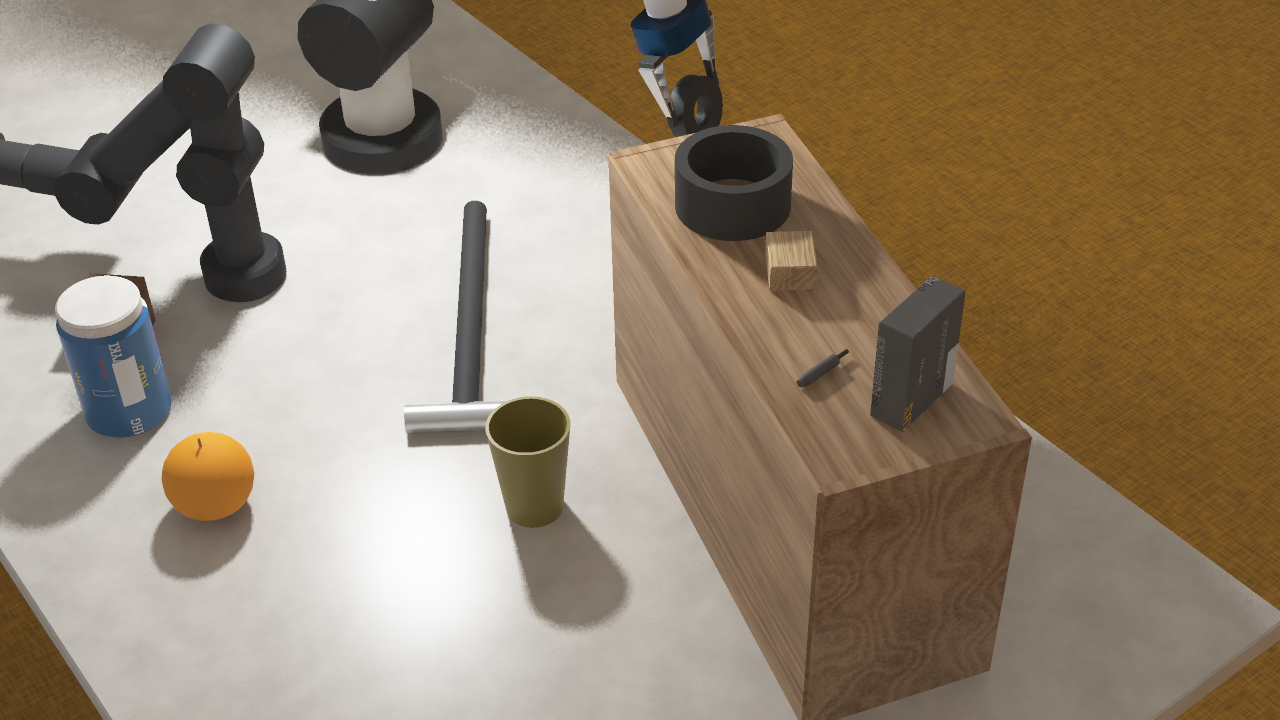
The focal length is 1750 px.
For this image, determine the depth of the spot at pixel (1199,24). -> Approx. 3.47 m.
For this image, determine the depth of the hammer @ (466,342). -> Approx. 1.71 m.
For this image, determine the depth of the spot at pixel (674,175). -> Approx. 1.50 m.
